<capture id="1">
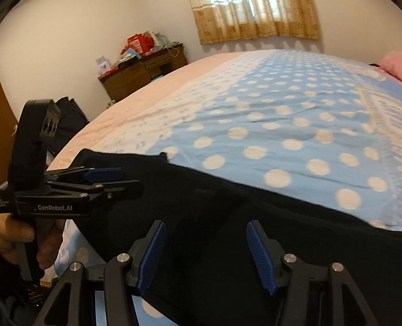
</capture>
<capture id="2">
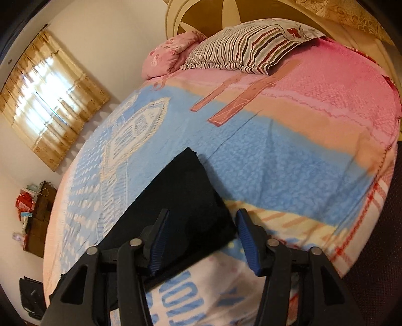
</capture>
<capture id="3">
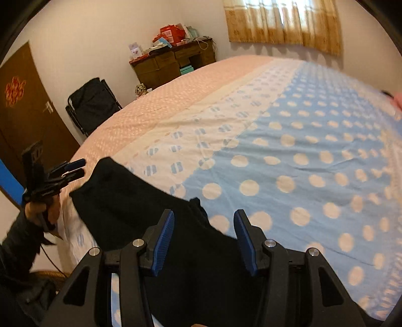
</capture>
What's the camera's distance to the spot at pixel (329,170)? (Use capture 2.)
Depth: 3.7 inches.
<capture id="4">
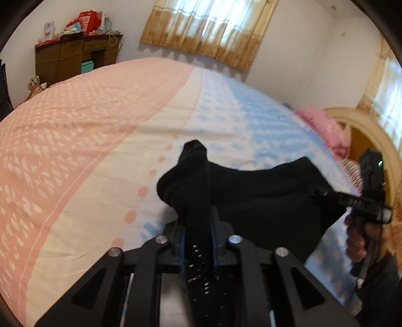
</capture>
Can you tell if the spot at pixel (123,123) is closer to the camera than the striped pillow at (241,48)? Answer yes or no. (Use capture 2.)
no
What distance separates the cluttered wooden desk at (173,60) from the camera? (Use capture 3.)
60.5 inches.
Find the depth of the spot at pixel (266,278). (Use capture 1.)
Roughly 2.5 inches from the viewpoint.
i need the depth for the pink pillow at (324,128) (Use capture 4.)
Looks like 35.1 inches.
